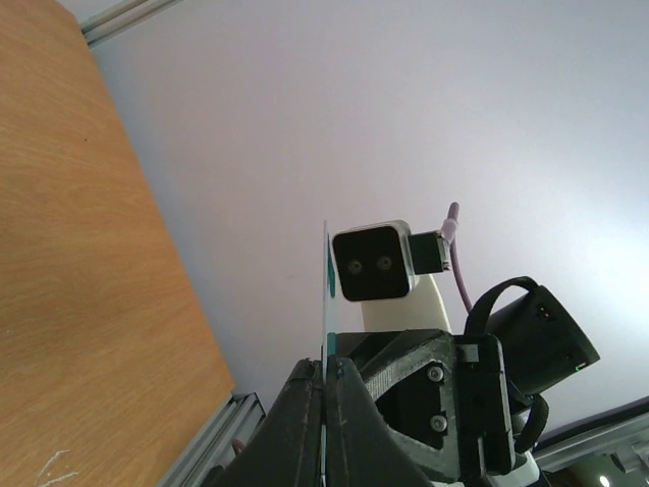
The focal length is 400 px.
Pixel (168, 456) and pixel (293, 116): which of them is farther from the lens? pixel (293, 116)
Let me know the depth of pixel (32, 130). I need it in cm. 45.3cm
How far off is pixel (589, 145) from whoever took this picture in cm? 65.2cm
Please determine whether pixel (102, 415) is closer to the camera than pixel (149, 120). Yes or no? yes
